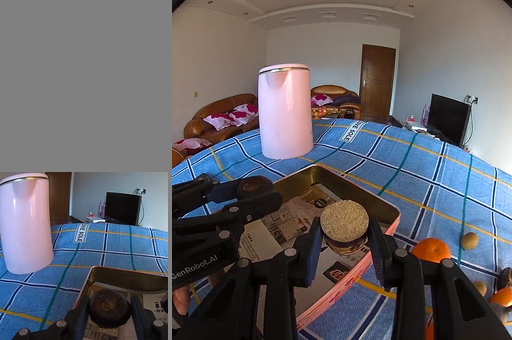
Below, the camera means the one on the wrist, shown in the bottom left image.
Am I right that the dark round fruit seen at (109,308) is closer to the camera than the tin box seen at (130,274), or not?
Yes
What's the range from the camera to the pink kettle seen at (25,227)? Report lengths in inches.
9.6 in
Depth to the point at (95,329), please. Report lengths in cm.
15.6 cm
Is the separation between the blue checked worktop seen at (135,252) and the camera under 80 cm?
Yes
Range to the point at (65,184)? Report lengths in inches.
149.4 in
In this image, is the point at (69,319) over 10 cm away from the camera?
No
